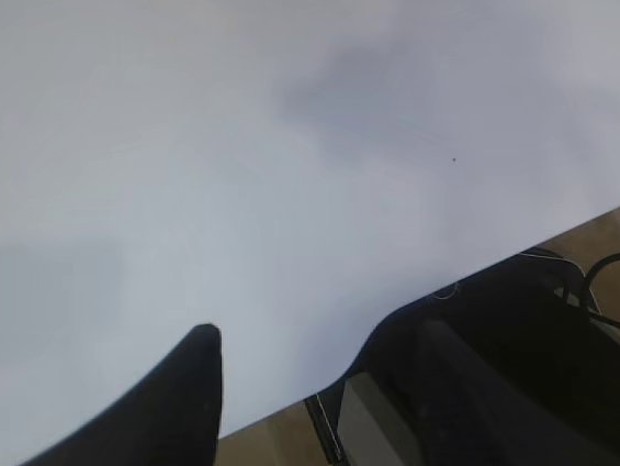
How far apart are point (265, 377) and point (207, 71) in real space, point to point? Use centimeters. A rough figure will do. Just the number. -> 19
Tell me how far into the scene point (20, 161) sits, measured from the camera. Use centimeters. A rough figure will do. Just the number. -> 31
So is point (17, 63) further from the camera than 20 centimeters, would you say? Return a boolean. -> true
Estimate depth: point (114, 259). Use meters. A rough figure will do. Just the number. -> 0.32
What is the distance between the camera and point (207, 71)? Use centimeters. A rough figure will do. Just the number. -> 32
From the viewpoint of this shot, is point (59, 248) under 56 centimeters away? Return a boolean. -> true
